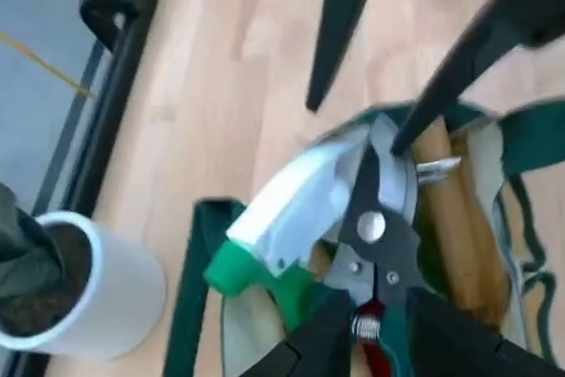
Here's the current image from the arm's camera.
1. The white pot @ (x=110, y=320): still ahead of the fingertips after they advance 20 centimeters in the direction they face?
no
2. Which side of the fingers is the white pot on, and how far over in centimetres? Roughly is fine. Reply in plain English.
Looks like 16 centimeters to the left.
